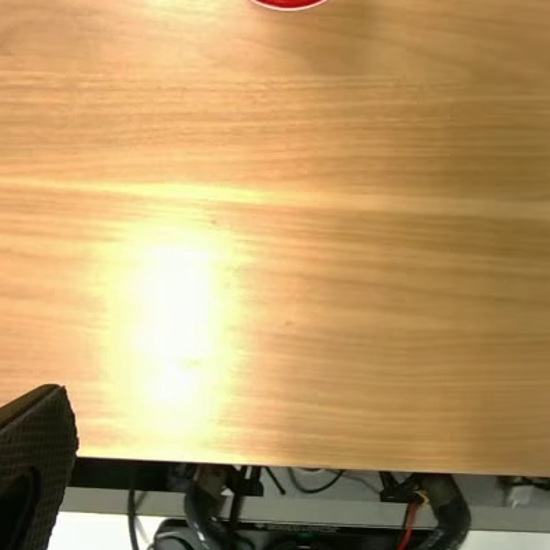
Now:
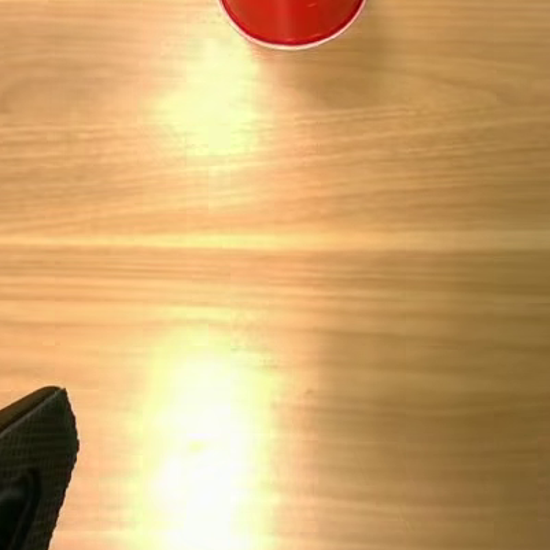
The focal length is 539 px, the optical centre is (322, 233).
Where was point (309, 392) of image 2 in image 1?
[289, 324]
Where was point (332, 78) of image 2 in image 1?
[322, 43]
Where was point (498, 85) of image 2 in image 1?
[474, 62]
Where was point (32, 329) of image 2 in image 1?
[47, 262]
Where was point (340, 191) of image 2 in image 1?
[323, 154]
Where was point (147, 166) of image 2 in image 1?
[146, 119]
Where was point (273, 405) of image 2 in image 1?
[256, 334]
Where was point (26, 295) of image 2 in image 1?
[40, 232]
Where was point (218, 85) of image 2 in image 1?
[213, 42]
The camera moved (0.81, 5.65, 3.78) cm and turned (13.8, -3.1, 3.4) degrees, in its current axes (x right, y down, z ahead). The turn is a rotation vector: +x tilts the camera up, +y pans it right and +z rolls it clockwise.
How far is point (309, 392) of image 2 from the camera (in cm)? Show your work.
Same point in image 1: (289, 324)
Lens distortion: small
Corrected for the turn = (289, 324) rotated by (-13.8, 3.1, -3.4) degrees = (327, 467)
Disparity in y = 467 - 392 = 75 px
Pixels from centre = 467 - 233 = 234 px
Depth = (focal length * move down - pixels from centre * move ahead) / disparity = (539 * 5.65 - 234 * 3.78) / 75 = (3045.35 - 884.52) / 75 = 2160.83 / 75 = 28.8 cm
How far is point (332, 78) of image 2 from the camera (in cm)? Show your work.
Same point in image 1: (322, 43)
Lens distortion: small
Corrected for the turn = (322, 43) rotated by (-13.8, 3.1, -3.4) degrees = (344, 179)
Disparity in y = 179 - 78 = 101 px
Pixels from centre = 179 - 233 = -54 px
Depth = (focal length * move down - pixels from centre * move ahead) / disparity = (539 * 5.65 - (-54) * 3.78) / 101 = (3045.35 - (-204.12)) / 101 = 3249.47 / 101 = 32.2 cm
